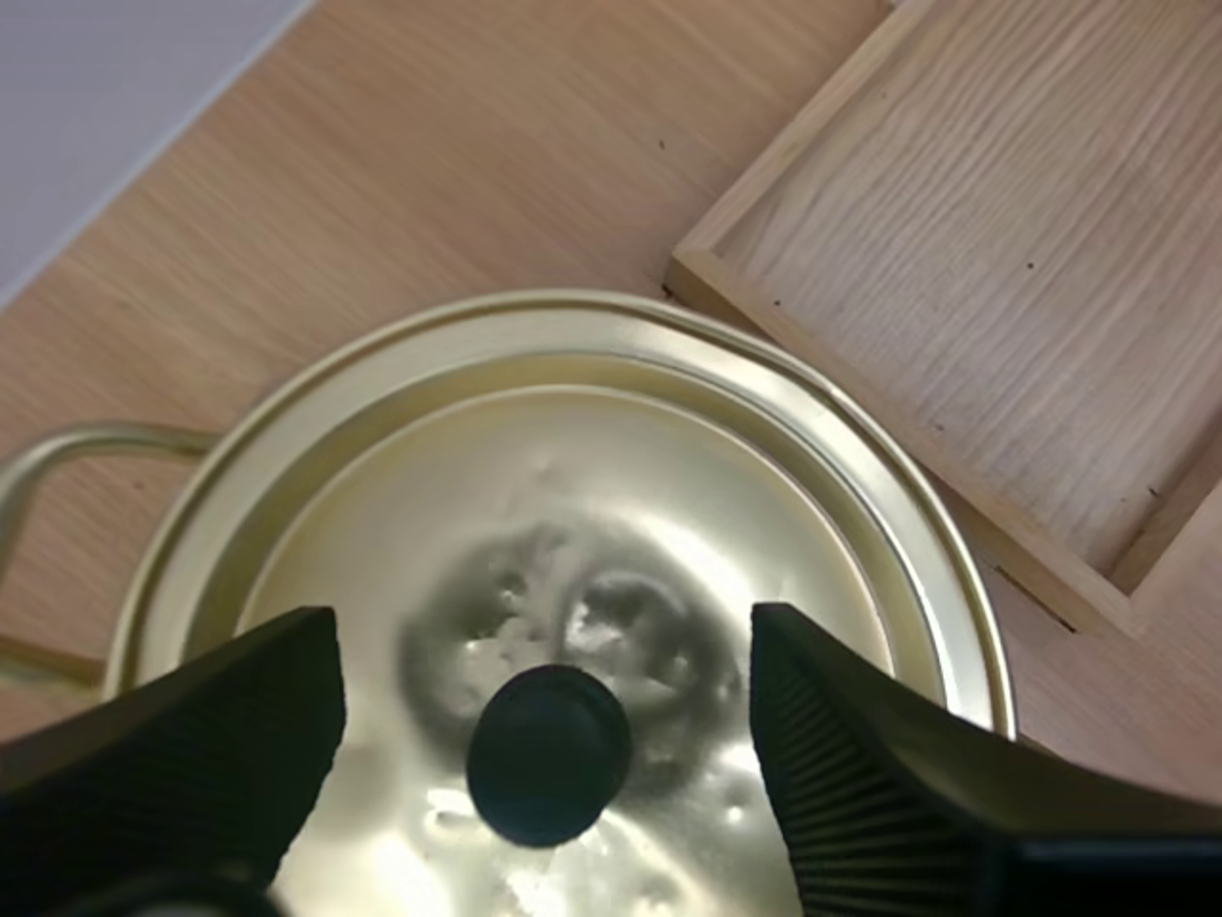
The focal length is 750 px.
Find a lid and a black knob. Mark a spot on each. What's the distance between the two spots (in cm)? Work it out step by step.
Lid: at (631, 497), depth ≈ 14.6 cm
Black knob: at (550, 755), depth ≈ 11.2 cm
Offset across the image ≈ 3.9 cm
Depth offset = 14.6 - 11.2 = 3.4 cm
Distance = √(offset across the image² + depth offset²) = √(3.9² + 3.4²) = 5.2 cm
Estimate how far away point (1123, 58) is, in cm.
23.2
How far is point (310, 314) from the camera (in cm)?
22.3
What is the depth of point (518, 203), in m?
0.23
